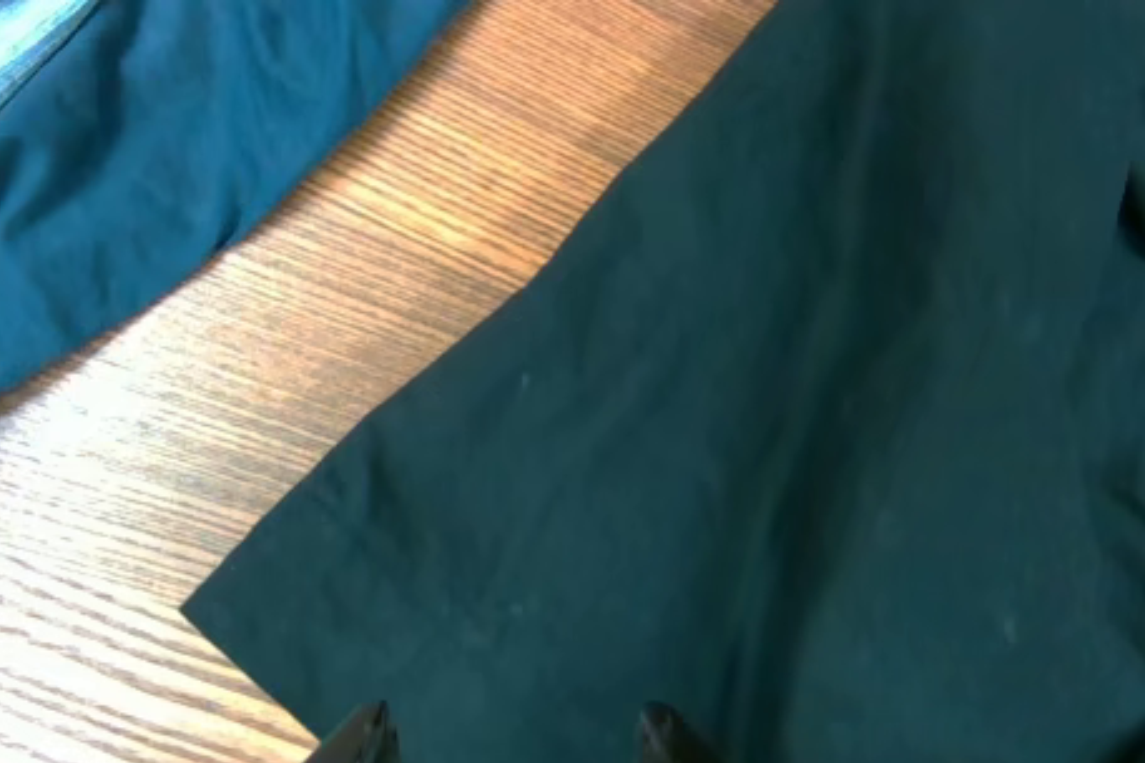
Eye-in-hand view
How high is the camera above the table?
23 cm
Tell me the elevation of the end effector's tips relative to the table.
14 cm
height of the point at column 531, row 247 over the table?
0 cm
